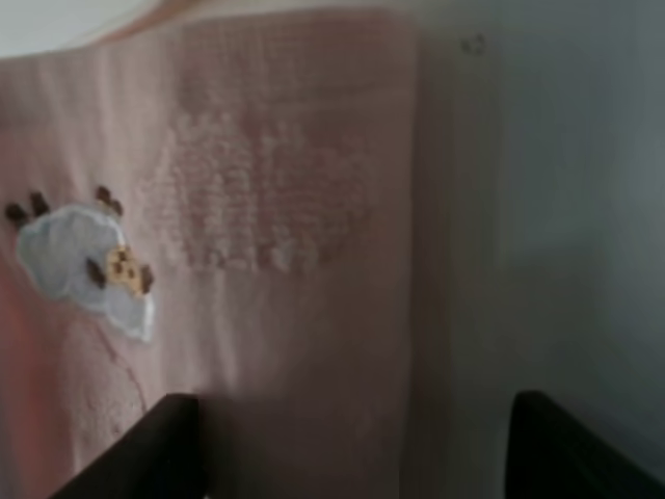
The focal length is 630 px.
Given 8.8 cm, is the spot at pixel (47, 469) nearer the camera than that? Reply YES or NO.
NO
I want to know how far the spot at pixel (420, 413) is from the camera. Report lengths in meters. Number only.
0.137
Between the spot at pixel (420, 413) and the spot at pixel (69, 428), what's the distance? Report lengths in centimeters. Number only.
8.2
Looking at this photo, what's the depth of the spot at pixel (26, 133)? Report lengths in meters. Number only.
0.130
